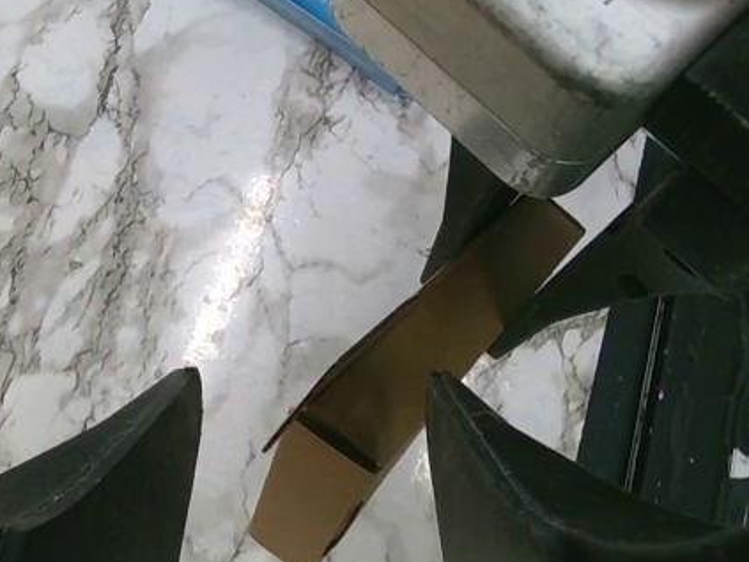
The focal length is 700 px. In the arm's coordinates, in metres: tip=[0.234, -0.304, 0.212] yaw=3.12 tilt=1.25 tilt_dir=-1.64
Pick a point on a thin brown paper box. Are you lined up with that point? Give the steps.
Thin brown paper box: pixel (349, 431)
Where the gripper would land if lowered vertically: (301, 411)
Error right in the picture ≈ 0.012 m
Error up in the picture ≈ -0.005 m
Picture right, in the arm's axes = (cos(yaw), sin(yaw)) = (cos(3.12), sin(3.12)) = (-1.000, 0.022)
Picture up, in the arm's axes = (-sin(yaw), cos(yaw)) = (-0.022, -1.000)
Move = error right * picture right + error up * picture up = 0.012 * (-1.000, 0.022) + (-0.005) * (-0.022, -1.000) = (-0.012, 0.005) m
Target = tip + move = (0.234, -0.304) + (-0.012, 0.005) = (0.222, -0.299) m
Length of the move = sqrt((-0.012)^2 + 0.005^2) = 0.013 m
Lined up (within 0.02 m)? 0.013 < 0.02, so yes
